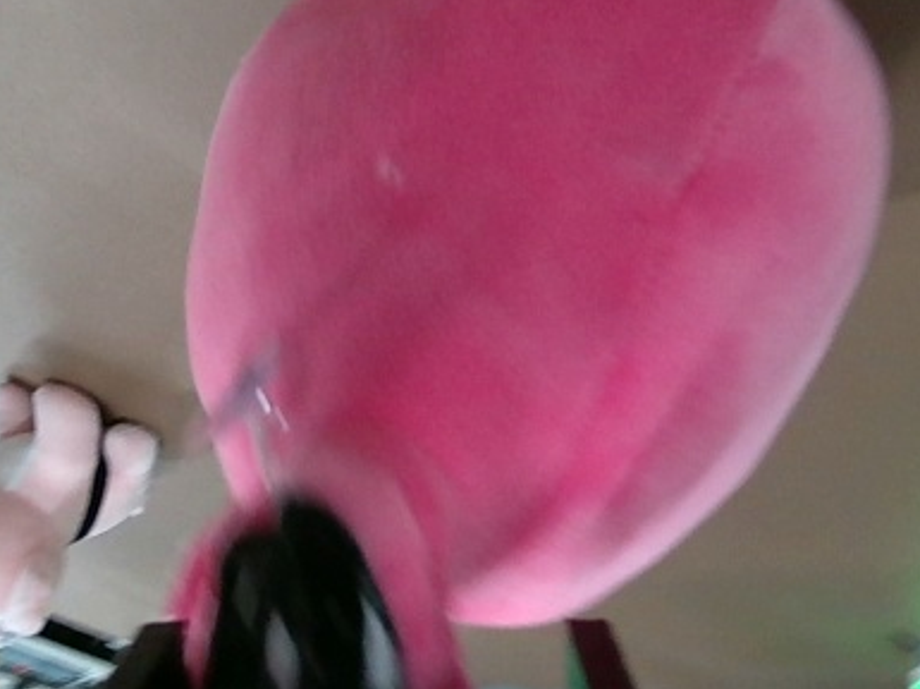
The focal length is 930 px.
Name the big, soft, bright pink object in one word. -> Plush
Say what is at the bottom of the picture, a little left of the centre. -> A shiny black object
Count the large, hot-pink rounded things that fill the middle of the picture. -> There is one.
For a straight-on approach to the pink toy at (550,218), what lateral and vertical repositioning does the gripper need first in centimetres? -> right: 3 cm, up: 8 cm
